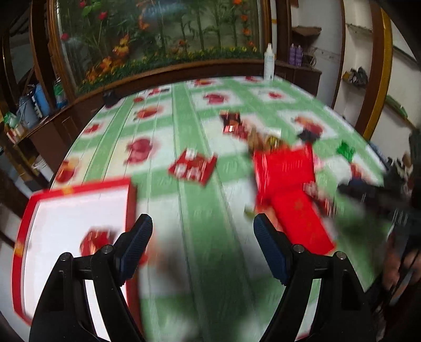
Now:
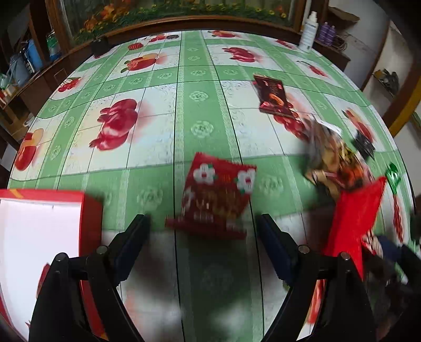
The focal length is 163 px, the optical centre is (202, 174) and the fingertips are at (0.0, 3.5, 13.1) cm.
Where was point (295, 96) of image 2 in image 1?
[250, 118]
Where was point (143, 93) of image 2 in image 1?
[153, 132]
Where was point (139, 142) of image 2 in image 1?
[156, 158]
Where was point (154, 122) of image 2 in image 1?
[163, 147]
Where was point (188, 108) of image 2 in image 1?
[181, 137]
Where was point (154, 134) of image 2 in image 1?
[164, 153]
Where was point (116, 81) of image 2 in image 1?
[132, 126]
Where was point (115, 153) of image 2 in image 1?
[142, 165]
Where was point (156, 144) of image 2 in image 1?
[166, 157]
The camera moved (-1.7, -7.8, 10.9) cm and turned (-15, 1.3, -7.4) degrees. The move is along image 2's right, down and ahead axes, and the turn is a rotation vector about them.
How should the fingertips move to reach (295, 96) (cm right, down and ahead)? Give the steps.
In image 1: (250, 118)
Lens distortion: too large to triangulate
Estimated depth ~ 19.5 cm
Right of the camera ~ 13.9 cm
Down from the camera ~ -11.7 cm
Offset = (right, down, depth) - fingertips = (13.9, -11.7, 19.5) - (0.0, 3.5, 13.1) = (13.9, -15.2, 6.4) cm
Would the fingertips close on that exact spot? no
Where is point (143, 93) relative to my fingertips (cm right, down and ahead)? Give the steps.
In image 1: (153, 132)
Lens distortion: too large to triangulate
Estimated depth ~ 19.1 cm
Right of the camera ~ -8.1 cm
Down from the camera ~ -10.9 cm
Offset = (right, down, depth) - fingertips = (-8.1, -10.9, 19.1) - (0.0, 3.5, 13.1) = (-8.1, -14.4, 6.0) cm
Would the fingertips close on that exact spot? no
